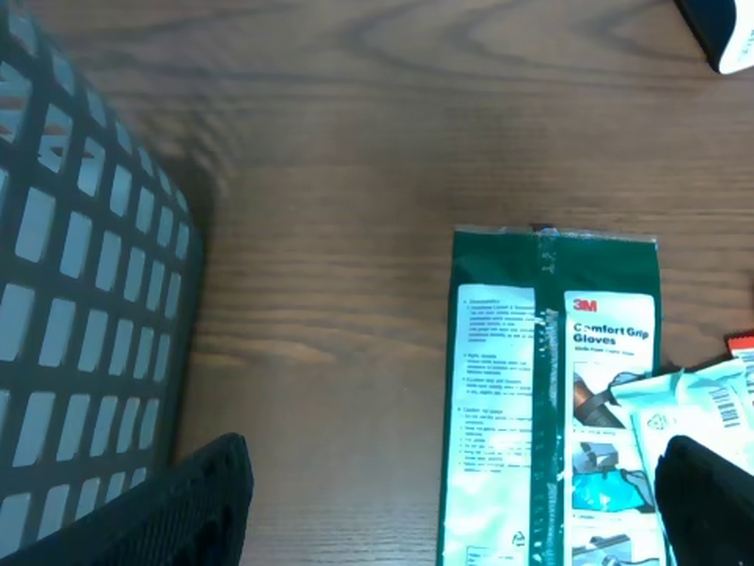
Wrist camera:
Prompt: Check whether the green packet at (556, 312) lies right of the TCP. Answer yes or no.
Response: yes

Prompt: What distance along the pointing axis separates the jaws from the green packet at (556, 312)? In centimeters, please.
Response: 21.9 cm

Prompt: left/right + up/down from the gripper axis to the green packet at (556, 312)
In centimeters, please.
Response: right by 6.9 cm, down by 9.1 cm

